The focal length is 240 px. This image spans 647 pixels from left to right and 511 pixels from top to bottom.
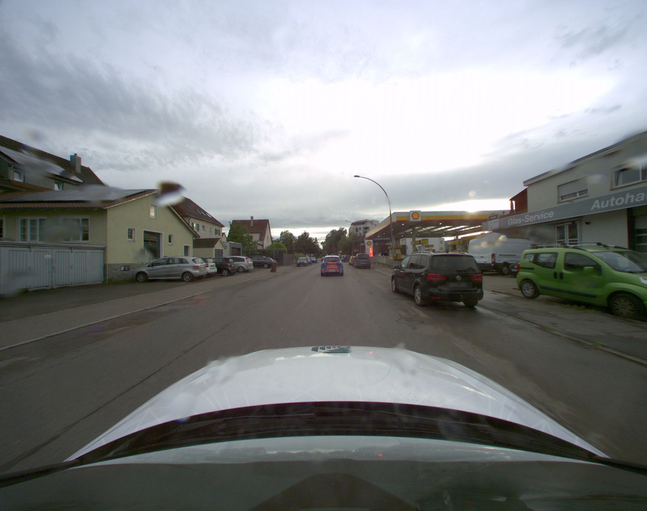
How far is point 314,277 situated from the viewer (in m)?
17.1

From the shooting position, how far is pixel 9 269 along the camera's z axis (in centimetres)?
1000

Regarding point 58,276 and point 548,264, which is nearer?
point 548,264

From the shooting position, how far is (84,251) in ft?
42.8

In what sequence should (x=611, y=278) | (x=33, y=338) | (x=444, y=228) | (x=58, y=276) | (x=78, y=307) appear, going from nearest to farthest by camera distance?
(x=33, y=338)
(x=611, y=278)
(x=78, y=307)
(x=58, y=276)
(x=444, y=228)

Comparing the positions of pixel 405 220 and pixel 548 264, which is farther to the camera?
pixel 405 220

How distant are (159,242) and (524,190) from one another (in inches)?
1199

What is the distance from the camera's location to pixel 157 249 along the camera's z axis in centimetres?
2152

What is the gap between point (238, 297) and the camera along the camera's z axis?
32.9ft

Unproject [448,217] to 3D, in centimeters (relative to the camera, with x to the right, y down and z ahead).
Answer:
(1336, -401, 2677)

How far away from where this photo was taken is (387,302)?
25.4 ft

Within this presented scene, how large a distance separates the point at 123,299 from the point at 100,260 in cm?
727

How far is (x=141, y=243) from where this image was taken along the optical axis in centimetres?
1680

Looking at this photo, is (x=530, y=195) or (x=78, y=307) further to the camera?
(x=530, y=195)

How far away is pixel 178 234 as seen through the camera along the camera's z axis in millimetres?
21039

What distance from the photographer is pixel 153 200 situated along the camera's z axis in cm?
1817

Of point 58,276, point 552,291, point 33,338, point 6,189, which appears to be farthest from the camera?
point 6,189

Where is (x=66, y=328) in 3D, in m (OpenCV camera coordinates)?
(-6.30, 1.76, 5.83)

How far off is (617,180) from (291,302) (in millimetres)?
19955

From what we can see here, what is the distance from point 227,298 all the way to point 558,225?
2415 centimetres

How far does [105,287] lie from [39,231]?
6.43m

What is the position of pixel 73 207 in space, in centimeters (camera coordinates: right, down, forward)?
(-1444, -259, 1373)

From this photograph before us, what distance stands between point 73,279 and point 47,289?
1115 millimetres
